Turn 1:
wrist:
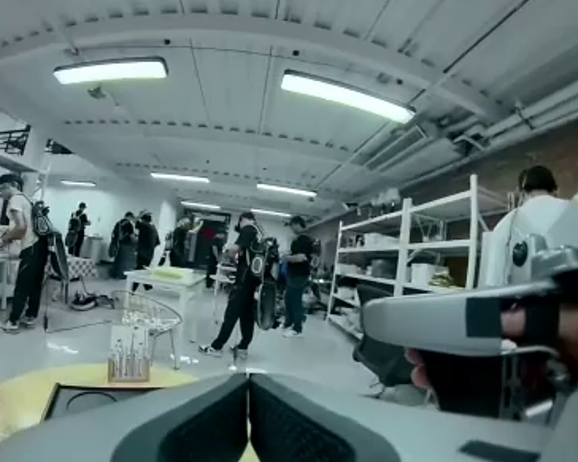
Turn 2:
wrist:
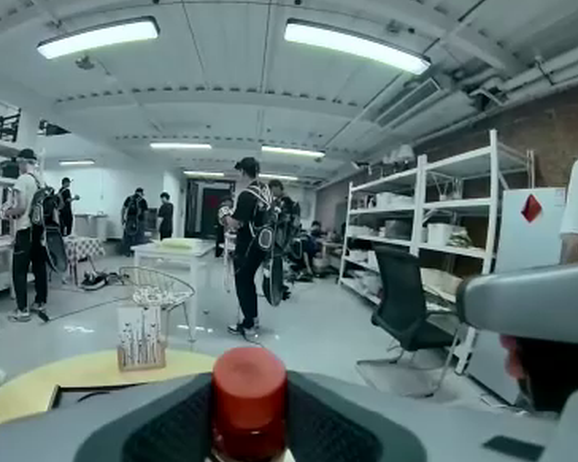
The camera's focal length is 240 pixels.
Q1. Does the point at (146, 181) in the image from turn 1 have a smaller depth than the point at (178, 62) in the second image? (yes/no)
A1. no

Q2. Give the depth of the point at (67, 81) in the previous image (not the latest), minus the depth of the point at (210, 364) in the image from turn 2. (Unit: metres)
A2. 1.09

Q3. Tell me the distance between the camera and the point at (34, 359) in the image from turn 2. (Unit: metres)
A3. 0.96

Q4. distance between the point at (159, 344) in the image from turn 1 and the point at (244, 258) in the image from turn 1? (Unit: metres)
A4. 1.29

